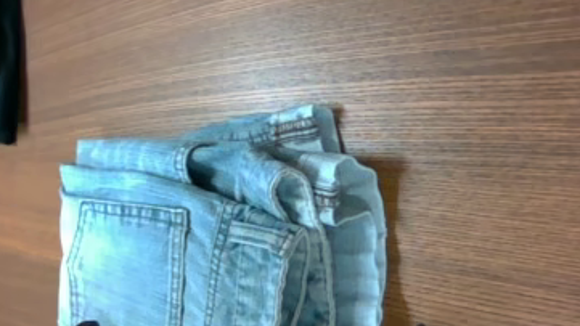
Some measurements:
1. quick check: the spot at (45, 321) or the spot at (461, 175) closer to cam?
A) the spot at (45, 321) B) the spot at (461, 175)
B
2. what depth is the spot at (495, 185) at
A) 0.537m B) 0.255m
B
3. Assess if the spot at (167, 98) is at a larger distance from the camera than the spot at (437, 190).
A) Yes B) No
A
